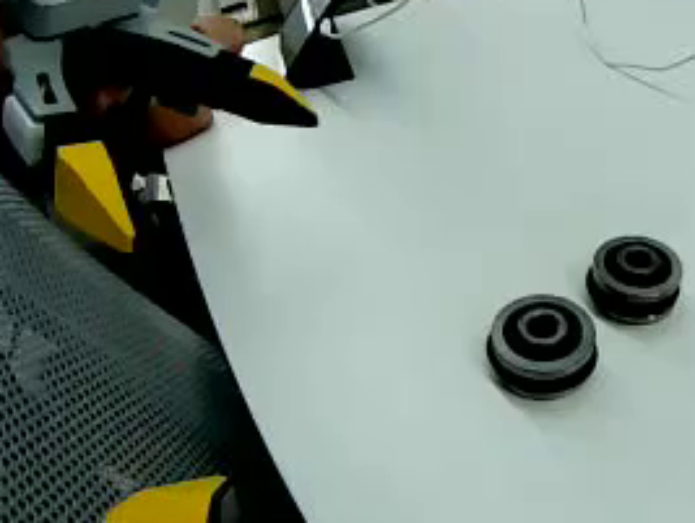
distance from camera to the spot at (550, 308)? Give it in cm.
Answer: Depth: 20.9cm.
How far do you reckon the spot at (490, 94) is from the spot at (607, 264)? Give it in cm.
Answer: I get 23.4cm.
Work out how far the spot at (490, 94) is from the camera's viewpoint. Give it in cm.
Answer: Looks like 41.2cm.
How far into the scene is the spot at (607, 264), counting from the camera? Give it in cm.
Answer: 22.1cm.
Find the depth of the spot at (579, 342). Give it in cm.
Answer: The camera is 19.3cm from the spot at (579, 342).
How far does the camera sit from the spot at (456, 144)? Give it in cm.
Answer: Maybe 36.2cm.
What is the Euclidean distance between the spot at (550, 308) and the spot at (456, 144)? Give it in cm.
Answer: About 18.2cm.
